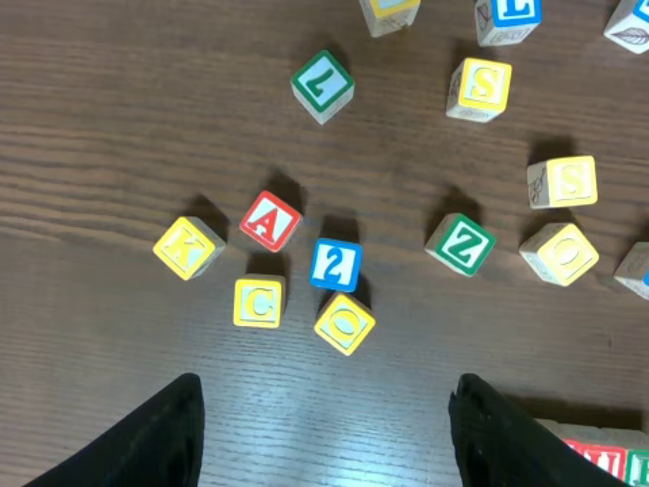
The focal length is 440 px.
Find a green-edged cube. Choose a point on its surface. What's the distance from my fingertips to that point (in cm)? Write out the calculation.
Where the fingertips would meet: at (319, 399), depth ≈ 9.5 cm
Green-edged cube: at (460, 244), depth ≈ 27.6 cm
Forward = object depth − fingertip depth = 27.6 − 9.5 = 18.1 cm
Right of the fingertips ≈ 8.7 cm
Down from the fingertips ≈ -3.4 cm
Straight-line distance = √(forward² + right² + down²) = √(18.1² + 8.7² + (-3.4)²) = 20.4 cm
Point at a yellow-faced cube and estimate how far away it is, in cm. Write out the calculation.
Location: (345, 322)
Edge pixels: (323, 308), (364, 337)
Span in pixels = √((364 − 323)² + (337 − 308)²) = 50 px
True span ≈ 3.2 cm
Distance from the camera = focal length × true span / span in pixels = 440 × 3.2 / 50 = 28.2 cm
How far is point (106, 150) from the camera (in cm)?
30.8
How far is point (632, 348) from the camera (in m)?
0.307
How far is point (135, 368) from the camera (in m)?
0.314
